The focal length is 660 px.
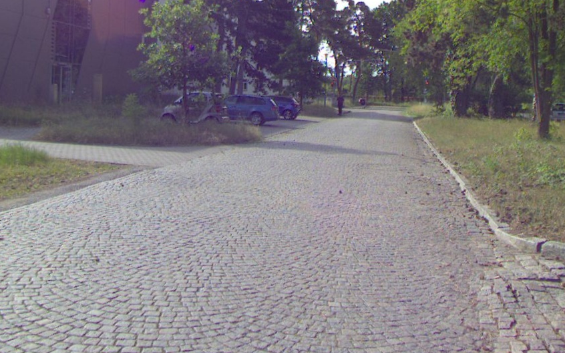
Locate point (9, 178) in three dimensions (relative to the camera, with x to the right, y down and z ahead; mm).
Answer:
(-4361, 31, 10357)

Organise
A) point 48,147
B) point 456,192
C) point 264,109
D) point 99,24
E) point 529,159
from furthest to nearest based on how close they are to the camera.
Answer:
point 99,24 > point 264,109 > point 48,147 > point 529,159 > point 456,192

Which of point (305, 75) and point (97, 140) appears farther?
point (305, 75)

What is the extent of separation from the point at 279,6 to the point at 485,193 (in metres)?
53.4

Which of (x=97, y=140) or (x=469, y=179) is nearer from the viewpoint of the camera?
(x=469, y=179)

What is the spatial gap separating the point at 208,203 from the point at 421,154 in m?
10.2

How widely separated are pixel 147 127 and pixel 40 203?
10784 mm

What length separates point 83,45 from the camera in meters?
41.7

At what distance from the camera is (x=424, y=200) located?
31.6ft

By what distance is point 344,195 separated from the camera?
385 inches

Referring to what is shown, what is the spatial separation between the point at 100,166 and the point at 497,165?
742cm

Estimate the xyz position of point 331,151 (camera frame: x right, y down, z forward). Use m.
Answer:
(1.22, -0.63, 16.70)

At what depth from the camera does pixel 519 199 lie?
341 inches

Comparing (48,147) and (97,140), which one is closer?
(48,147)

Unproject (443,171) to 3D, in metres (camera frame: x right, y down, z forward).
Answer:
(3.22, -0.12, 13.51)

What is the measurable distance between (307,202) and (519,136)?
466 inches

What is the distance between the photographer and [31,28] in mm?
35318

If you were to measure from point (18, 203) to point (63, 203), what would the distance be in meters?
0.52

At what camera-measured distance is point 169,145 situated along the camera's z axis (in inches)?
667

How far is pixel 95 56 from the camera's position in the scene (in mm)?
43562

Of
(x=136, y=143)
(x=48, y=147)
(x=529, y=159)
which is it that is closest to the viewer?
(x=529, y=159)

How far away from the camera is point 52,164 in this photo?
477 inches

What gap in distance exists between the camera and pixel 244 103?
3333 cm
